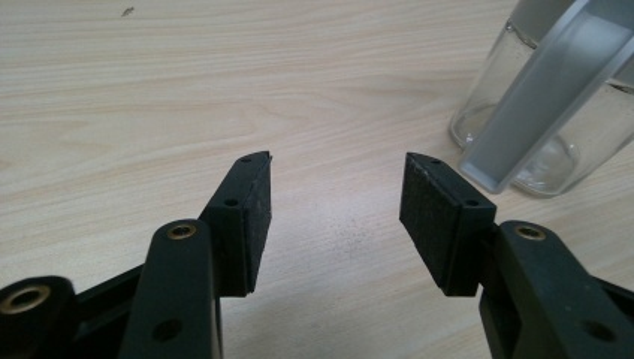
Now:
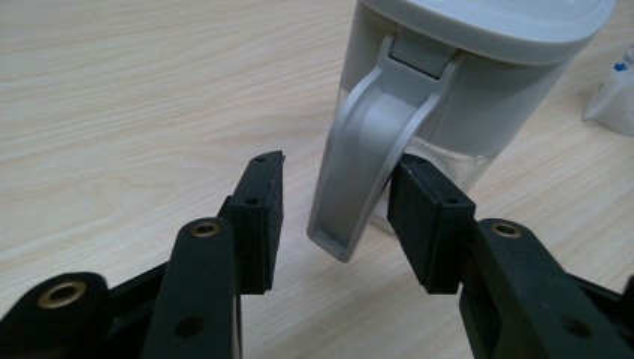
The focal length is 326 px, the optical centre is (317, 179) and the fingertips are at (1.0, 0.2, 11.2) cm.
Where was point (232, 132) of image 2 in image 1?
[357, 84]
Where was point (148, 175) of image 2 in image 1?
[285, 107]
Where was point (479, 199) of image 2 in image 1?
[605, 175]
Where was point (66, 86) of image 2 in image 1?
[206, 28]
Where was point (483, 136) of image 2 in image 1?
out of view
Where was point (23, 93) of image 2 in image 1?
[171, 29]
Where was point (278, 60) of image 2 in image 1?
[394, 31]
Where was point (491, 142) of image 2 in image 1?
out of view
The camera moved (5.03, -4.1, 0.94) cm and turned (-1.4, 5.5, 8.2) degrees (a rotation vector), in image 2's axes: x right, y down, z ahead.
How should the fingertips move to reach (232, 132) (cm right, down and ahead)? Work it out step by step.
In image 1: (357, 84)
Lens distortion: small
Corrected for the turn = (357, 84) rotated by (1.4, -5.5, -8.2) degrees = (311, 73)
Disparity in x = 311 - 232 = 79 px
Pixels from centre = 311 - 317 = -6 px
Depth = (focal length * move right - pixels from centre * move ahead) / disparity = (326 * 5.03 - (-6) * 0.94) / 79 = (1639.78 - (-5.64)) / 79 = 1645.42 / 79 = 20.8 cm
Right of the camera = (x - centre x) * depth / focal length = (232 - 317) * 20.8 / 326 = -5.4 cm
Down from the camera = (y - centre y) * depth / focal length = (132 - 179) * 20.8 / 326 = -3.0 cm
Offset = (right, down, depth) - fingertips = (-5.4, -3.0, 20.8) - (1.0, 0.2, 11.2) = (-6.4, -3.2, 9.6) cm
If I closed now, would that point be between the fingertips? no
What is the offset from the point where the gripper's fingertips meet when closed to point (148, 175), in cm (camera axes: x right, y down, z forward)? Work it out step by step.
In image 1: (285, 107)
Lens distortion: small
Corrected for the turn = (285, 107) rotated by (1.4, -5.5, -8.2) degrees = (242, 105)
Disparity in x = 242 - 148 = 94 px
Pixels from centre = 242 - 317 = -75 px
Depth = (focal length * move right - pixels from centre * move ahead) / disparity = (326 * 5.03 - (-75) * 0.94) / 94 = (1639.78 - (-70.5)) / 94 = 1710.28 / 94 = 18.2 cm
Right of the camera = (x - centre x) * depth / focal length = (148 - 317) * 18.2 / 326 = -9.4 cm
Down from the camera = (y - centre y) * depth / focal length = (175 - 179) * 18.2 / 326 = -0.2 cm
Offset = (right, down, depth) - fingertips = (-9.4, -0.2, 18.2) - (1.0, 0.2, 11.2) = (-10.4, -0.4, 7.0) cm
If I closed now, would that point be between the fingertips? no
